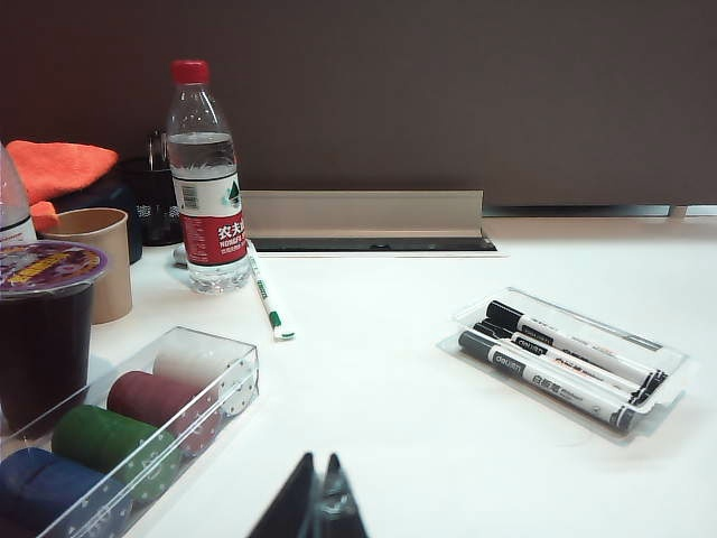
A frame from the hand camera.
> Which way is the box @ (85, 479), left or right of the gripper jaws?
Left
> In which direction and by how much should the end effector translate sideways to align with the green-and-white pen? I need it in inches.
2.8in to the left
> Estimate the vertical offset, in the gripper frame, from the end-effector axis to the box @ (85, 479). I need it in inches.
5.7in down
